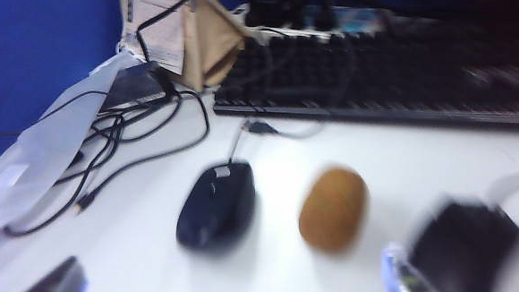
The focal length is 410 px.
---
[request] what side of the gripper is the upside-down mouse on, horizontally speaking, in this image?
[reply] Left
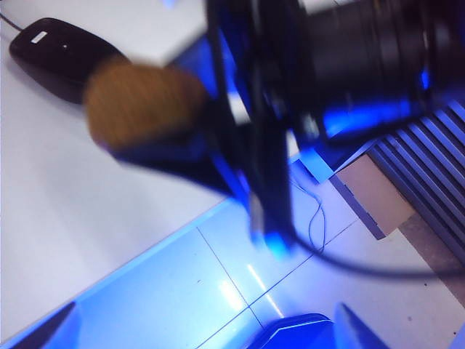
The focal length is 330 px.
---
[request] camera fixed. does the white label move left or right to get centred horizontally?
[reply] Right
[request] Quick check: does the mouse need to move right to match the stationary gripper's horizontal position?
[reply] Yes
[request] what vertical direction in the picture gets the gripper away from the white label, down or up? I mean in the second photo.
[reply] Down
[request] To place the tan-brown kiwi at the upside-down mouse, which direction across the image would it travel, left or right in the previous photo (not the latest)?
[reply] Left
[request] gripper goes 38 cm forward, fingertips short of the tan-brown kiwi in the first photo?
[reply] No
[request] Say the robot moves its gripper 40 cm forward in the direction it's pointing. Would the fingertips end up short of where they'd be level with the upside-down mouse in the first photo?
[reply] No
